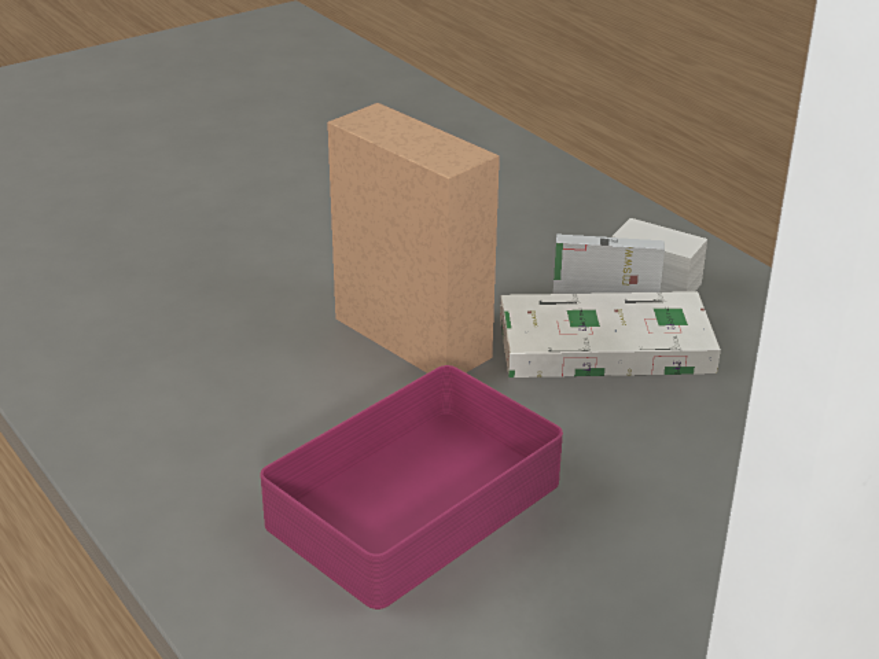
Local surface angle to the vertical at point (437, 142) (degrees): 90 deg
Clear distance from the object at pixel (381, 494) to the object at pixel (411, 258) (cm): 4 cm
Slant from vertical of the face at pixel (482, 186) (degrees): 0 deg
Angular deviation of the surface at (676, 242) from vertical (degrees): 90 deg
